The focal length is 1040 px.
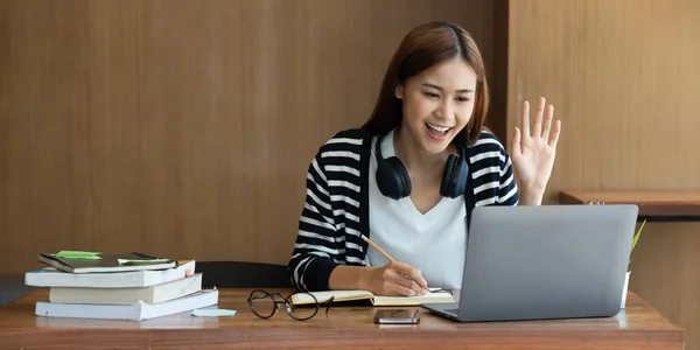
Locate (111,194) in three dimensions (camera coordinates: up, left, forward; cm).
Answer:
(-8, 99, 434)

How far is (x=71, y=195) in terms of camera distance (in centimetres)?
433

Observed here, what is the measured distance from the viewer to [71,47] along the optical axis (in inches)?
168

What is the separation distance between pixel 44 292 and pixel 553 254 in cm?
110

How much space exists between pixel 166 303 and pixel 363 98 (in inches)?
93.5

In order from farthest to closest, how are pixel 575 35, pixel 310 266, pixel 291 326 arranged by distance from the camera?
pixel 575 35 → pixel 310 266 → pixel 291 326

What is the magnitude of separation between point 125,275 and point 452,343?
0.64 metres

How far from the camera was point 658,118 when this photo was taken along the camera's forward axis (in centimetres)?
378

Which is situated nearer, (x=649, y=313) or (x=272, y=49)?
(x=649, y=313)

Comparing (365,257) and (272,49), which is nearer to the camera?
(365,257)

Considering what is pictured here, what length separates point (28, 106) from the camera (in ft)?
14.1

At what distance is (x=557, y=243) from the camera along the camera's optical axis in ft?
6.31

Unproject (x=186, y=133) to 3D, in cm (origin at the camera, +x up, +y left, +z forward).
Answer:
(17, 68, 431)

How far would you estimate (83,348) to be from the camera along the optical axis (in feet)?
6.22

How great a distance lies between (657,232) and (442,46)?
1676 mm

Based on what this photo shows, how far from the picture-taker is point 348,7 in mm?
4262

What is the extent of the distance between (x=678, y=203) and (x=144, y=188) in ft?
7.06

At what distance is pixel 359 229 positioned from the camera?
255cm

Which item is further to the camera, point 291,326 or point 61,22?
point 61,22

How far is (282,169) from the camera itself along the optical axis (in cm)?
433

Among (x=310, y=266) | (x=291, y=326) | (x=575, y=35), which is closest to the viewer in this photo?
(x=291, y=326)

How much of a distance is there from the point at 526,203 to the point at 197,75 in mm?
2085

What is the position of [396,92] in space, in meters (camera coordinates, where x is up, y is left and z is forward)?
(0.21, -0.12, 2.62)
